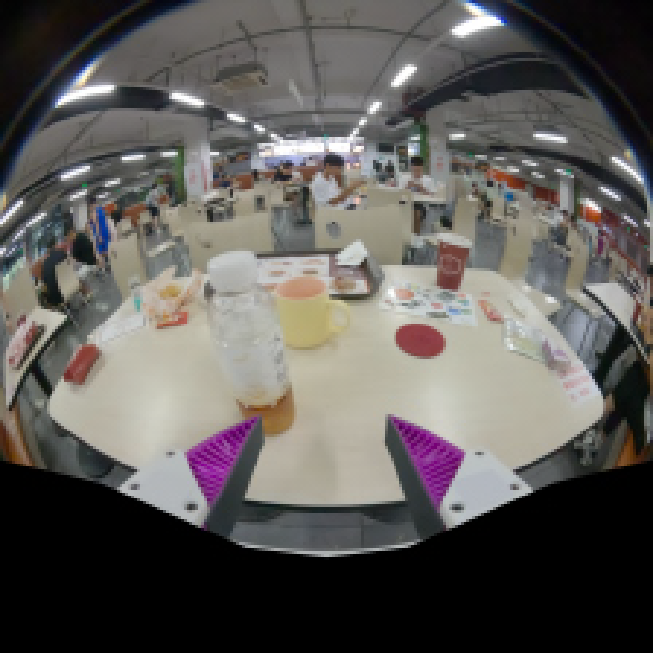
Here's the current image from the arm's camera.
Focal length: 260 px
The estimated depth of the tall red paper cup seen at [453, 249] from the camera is 511 millimetres.
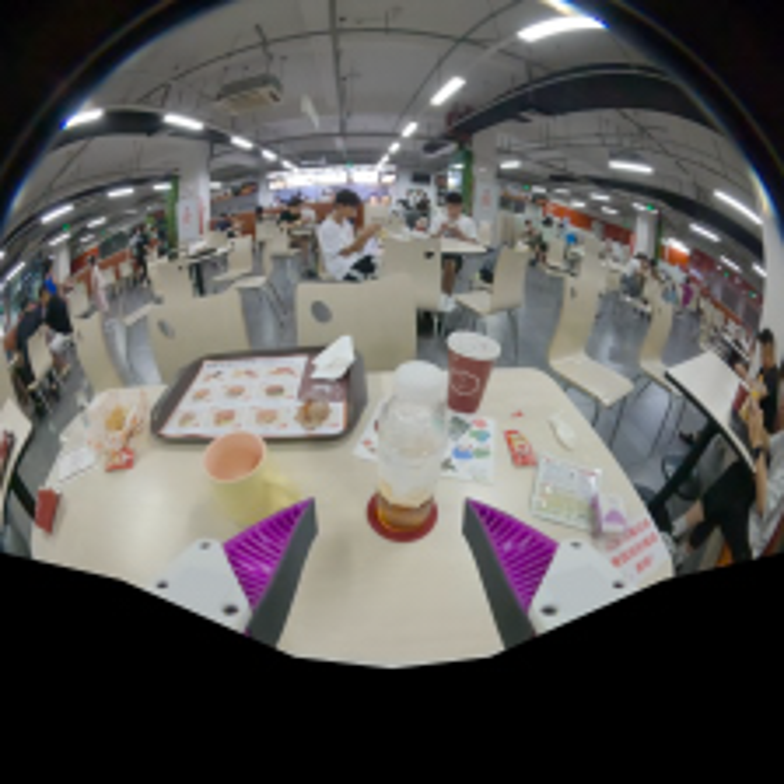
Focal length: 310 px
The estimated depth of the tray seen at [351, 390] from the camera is 545 millimetres.
